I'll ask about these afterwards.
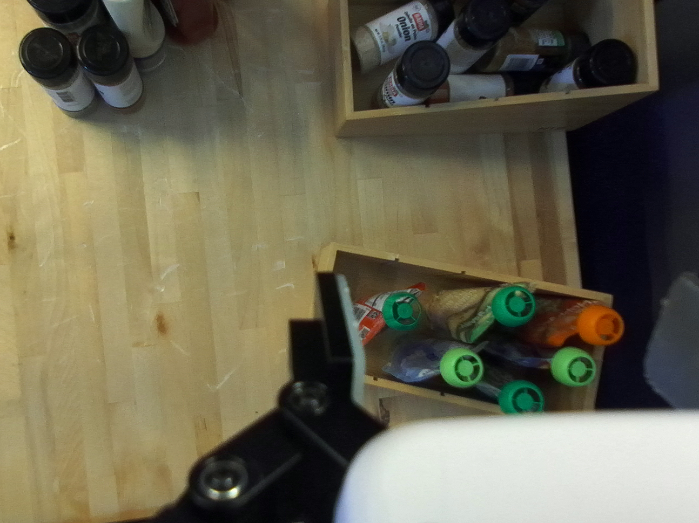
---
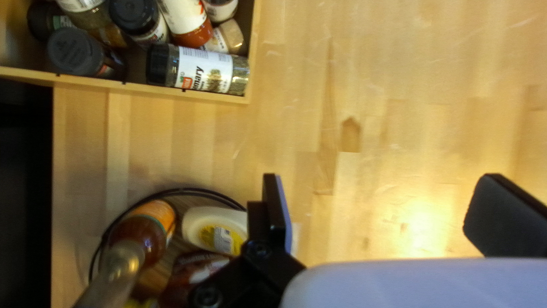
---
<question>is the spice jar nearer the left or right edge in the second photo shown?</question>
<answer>Left.</answer>
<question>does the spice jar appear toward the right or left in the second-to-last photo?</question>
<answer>Left.</answer>
